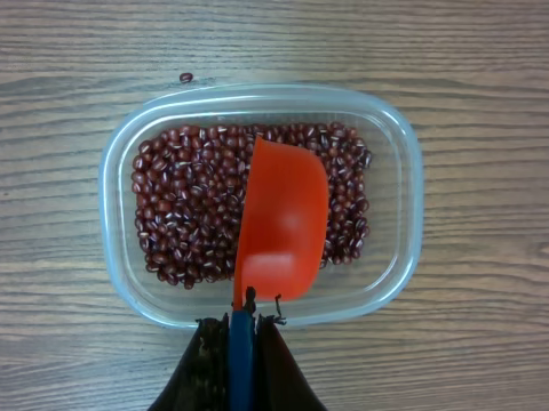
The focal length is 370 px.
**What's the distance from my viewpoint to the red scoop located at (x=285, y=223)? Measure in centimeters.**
12.2 centimetres.

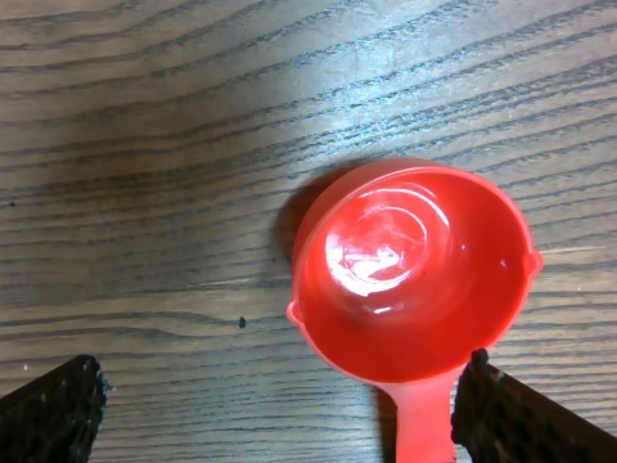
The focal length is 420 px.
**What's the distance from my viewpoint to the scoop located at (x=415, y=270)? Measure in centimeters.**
13.8 centimetres.

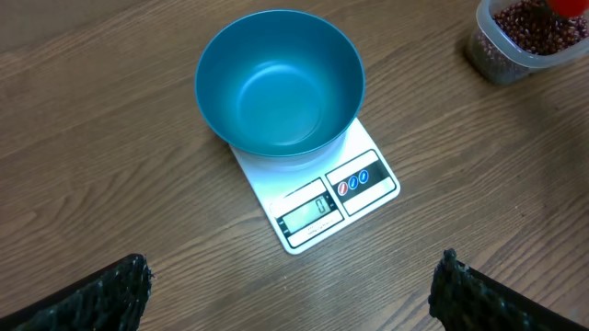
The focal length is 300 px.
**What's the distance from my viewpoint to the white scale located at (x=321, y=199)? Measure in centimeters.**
33.9 centimetres.

